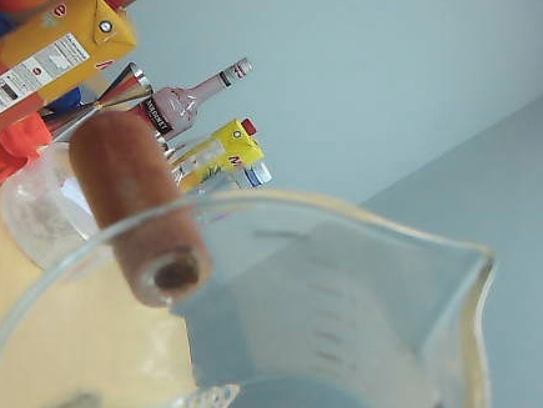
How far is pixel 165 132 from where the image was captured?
108.7 centimetres

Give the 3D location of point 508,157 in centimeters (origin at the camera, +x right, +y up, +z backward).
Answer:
(94.4, 18.4, -219.2)

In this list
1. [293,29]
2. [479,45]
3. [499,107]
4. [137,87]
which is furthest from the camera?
[499,107]

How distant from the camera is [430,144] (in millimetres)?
2309

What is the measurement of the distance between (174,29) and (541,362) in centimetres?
150.6

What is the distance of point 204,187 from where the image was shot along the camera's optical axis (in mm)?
919

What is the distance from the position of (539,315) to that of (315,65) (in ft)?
3.65

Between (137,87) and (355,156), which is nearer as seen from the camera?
(137,87)

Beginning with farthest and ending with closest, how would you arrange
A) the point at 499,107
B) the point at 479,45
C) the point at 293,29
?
the point at 499,107
the point at 479,45
the point at 293,29

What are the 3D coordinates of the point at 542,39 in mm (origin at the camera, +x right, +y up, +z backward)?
(1054, 643, -2133)

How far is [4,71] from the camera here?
586 millimetres

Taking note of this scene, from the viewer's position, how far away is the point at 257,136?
210.7 centimetres

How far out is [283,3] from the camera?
183.2 cm

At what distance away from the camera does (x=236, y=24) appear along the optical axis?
1.84 m

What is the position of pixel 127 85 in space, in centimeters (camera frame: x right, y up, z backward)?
(-20.4, 17.0, -83.5)

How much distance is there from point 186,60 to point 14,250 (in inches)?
52.72

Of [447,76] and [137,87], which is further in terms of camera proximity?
[447,76]

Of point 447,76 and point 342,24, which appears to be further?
point 447,76

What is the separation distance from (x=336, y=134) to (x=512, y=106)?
0.78m

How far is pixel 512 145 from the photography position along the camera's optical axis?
2227mm

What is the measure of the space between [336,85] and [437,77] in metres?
0.41

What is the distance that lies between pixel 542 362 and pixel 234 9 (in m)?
1.43

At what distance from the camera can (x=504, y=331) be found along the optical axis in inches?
68.40
